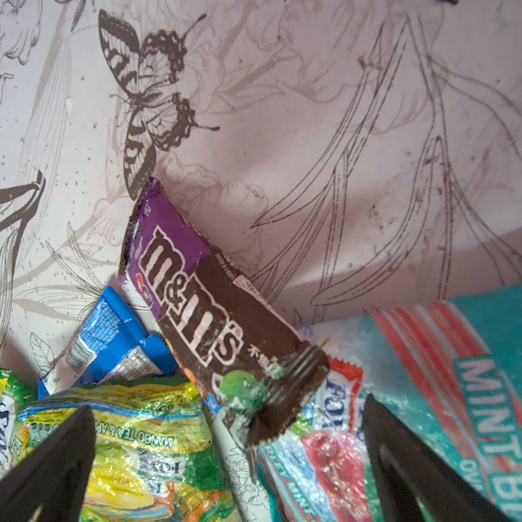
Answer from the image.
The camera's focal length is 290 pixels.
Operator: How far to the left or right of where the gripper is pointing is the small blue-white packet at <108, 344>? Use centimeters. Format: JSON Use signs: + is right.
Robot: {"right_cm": -7.4}
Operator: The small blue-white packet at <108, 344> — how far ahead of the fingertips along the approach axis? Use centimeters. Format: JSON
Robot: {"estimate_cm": 8.3}
